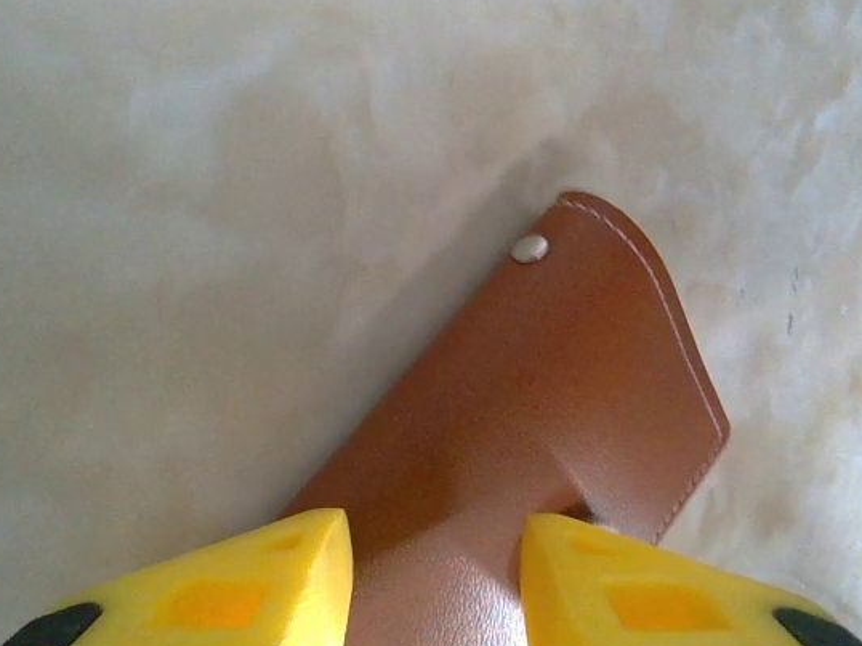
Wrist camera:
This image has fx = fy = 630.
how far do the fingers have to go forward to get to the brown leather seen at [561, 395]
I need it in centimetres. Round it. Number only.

3

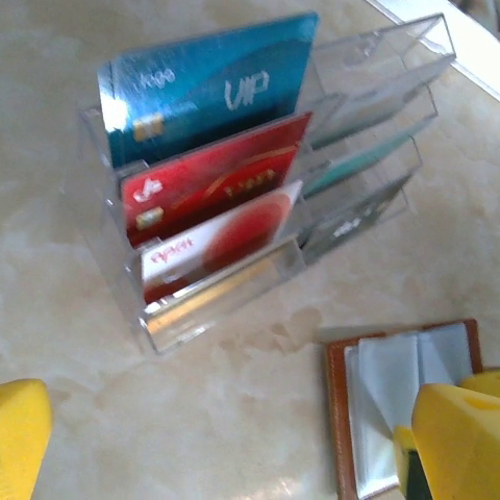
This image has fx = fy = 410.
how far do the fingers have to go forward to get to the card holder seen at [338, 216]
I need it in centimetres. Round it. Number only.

15

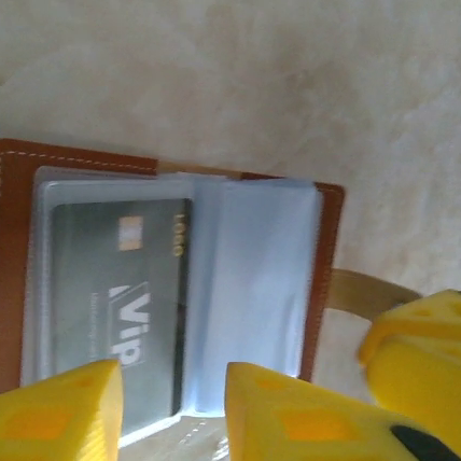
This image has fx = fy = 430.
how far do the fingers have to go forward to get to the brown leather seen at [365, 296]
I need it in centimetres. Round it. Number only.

10

